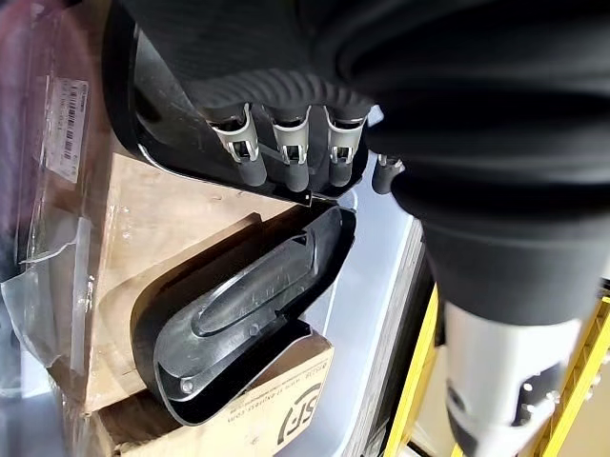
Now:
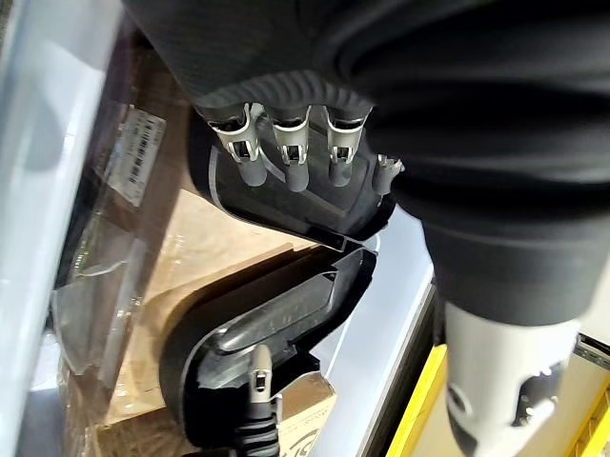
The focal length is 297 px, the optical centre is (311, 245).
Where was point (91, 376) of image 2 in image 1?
[64, 367]
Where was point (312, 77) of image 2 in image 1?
on the gripper
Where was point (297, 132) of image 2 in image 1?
on the gripper
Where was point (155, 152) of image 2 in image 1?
[83, 120]
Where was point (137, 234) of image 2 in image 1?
[81, 213]
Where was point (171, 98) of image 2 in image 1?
[90, 56]
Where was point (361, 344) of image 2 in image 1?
[350, 303]
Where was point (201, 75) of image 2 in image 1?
on the gripper
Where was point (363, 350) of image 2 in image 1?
[352, 309]
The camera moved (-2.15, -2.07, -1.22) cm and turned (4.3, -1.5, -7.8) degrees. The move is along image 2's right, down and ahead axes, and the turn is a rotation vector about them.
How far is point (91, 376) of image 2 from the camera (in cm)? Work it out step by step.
Match in image 1: (64, 367)
Lens distortion: small
Corrected for the turn = (64, 367) rotated by (-4.3, 1.5, 7.8) degrees = (54, 356)
Shift in x = 54 − 91 = -37 px
Pixels from centre = 54 − 311 = -257 px
Depth = (focal length × move right − pixels from centre × move ahead) / shift = (297 × (-2.15) − (-257) × (-1.22)) / (-37) = (-638.55 − 313.54) / (-37) = -952.09 / (-37) = 25.7 cm
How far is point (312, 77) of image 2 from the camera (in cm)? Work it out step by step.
Match in image 1: it moves with the camera, so can't triangulate
Estimated depth ≈ 7.8 cm
